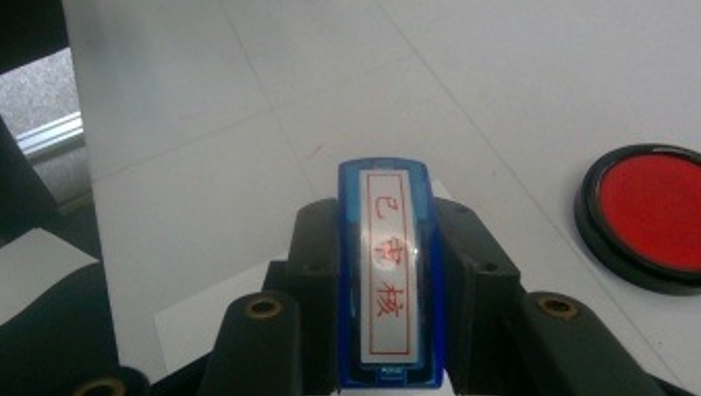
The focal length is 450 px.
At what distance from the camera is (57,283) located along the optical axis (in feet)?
0.849

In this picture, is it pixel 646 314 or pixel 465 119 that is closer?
pixel 646 314

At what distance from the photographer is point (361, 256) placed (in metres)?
0.090

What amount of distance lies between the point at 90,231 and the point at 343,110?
195 millimetres

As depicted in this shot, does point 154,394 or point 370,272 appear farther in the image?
point 370,272

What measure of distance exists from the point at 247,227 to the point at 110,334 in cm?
8.7

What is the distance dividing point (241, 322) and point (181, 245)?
0.164 m

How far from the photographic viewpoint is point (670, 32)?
0.857 feet

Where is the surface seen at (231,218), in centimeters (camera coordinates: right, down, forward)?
(-5.9, 1.0, 22.3)

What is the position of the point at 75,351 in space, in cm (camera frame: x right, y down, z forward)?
(-13.4, 7.5, 21.2)

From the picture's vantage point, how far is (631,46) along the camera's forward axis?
0.258 metres

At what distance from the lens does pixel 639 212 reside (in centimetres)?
19.1

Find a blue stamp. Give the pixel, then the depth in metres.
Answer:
(390,283), 0.088 metres

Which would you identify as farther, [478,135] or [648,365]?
[478,135]

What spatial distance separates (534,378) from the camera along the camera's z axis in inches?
2.46

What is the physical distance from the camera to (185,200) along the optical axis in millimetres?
231

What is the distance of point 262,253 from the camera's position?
8.29 inches

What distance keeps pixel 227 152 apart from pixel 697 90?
0.249 m
